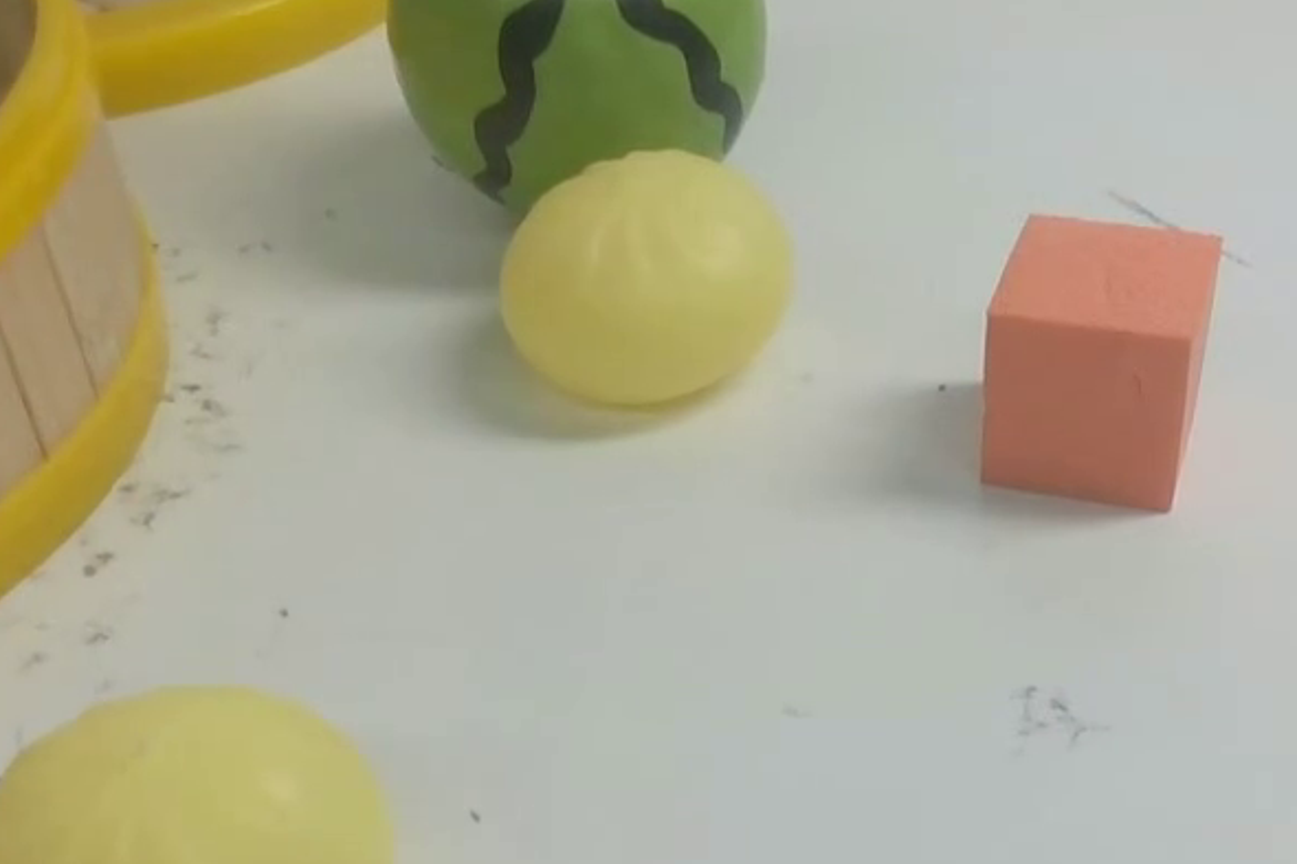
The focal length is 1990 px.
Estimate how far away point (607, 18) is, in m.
0.367
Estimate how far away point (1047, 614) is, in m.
0.326
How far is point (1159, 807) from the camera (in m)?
0.294
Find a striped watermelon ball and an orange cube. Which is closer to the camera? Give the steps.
Striped watermelon ball: pixel (574, 14), depth ≈ 36.5 cm
Orange cube: pixel (1102, 311), depth ≈ 32.3 cm
Depths: 32.3 < 36.5
Answer: orange cube
